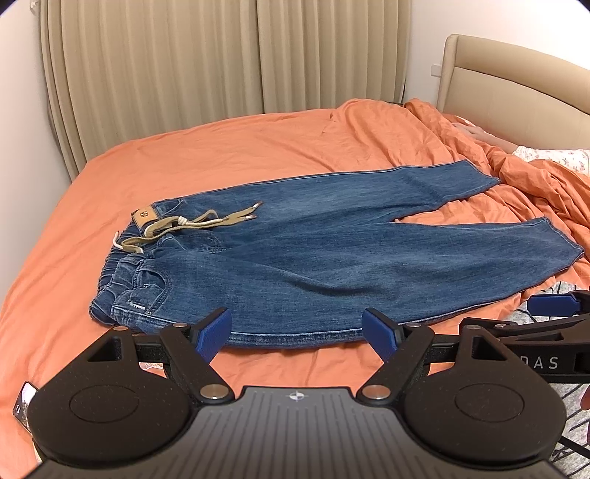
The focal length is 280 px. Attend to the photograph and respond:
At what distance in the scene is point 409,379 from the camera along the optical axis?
2.62 inches

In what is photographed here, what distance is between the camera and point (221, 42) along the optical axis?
115.7 centimetres

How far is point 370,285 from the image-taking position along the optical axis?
327mm

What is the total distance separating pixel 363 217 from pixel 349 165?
23.3 cm

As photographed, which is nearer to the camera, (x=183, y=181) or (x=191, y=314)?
(x=191, y=314)

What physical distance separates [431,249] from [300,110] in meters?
1.418

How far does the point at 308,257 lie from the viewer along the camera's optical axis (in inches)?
14.51

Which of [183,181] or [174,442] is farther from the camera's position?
[183,181]

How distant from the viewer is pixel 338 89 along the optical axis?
1.564 m

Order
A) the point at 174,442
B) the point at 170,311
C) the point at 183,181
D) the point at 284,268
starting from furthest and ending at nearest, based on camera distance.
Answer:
the point at 183,181 → the point at 284,268 → the point at 170,311 → the point at 174,442

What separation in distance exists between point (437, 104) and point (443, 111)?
0.252ft

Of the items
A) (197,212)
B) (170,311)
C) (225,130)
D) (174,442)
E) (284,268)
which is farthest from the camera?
(225,130)

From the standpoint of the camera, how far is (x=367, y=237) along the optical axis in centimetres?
39.6

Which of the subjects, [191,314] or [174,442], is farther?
[191,314]

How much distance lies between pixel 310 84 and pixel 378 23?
0.725 meters

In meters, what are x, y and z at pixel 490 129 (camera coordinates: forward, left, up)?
(1.187, -1.128, 0.695)

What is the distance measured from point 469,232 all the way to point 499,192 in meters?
0.297

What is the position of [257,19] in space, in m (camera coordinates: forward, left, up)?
(1.131, 0.217, 1.293)

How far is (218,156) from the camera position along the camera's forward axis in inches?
28.73

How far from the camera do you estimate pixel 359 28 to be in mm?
1333

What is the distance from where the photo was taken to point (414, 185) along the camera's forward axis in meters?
0.575

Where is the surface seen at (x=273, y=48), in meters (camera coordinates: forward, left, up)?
(1.267, 0.129, 1.150)

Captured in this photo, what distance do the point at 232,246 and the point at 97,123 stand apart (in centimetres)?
142.0
